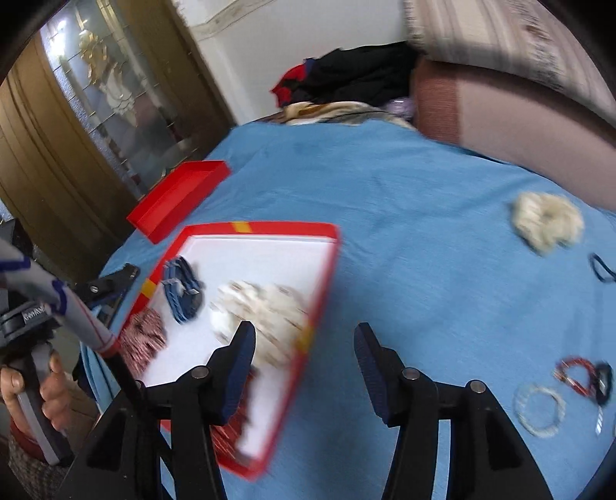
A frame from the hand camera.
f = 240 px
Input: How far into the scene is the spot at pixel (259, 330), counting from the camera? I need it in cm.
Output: 19.6cm
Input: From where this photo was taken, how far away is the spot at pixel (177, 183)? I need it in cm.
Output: 57.1cm
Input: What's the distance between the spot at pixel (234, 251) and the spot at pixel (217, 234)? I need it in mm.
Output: 55mm
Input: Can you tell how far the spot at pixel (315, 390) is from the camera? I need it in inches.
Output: 7.1in
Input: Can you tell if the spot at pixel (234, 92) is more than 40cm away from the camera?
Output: yes
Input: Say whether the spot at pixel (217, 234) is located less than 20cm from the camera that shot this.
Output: no
